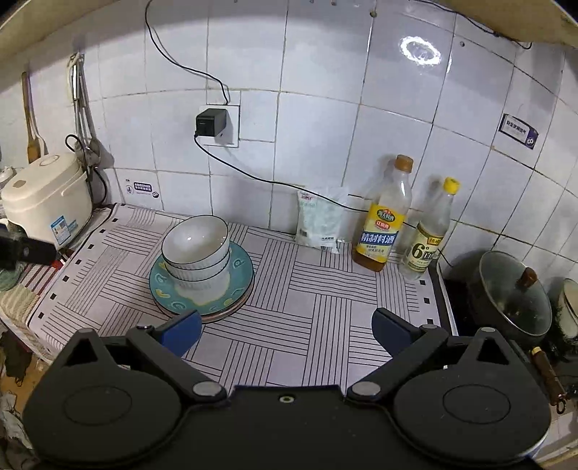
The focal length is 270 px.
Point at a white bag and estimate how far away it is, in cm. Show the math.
Pixel: (320, 221)
Opposite edges: (320, 248), (323, 187)
Size in pixels = sqrt((323 - 320)^2 + (248 - 187)^2) = 61 px
True size ≈ 13.3 cm
Distance from the camera = focal length * true size / size in pixels = 270 * 13.3 / 61 = 58.9 cm
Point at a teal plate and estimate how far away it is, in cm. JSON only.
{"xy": [238, 275], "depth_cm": 49.9}
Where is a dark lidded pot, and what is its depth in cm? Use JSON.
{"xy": [513, 293], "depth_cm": 47.5}
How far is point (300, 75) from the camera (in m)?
0.412
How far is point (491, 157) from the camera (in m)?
0.427
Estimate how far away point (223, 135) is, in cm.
51.2
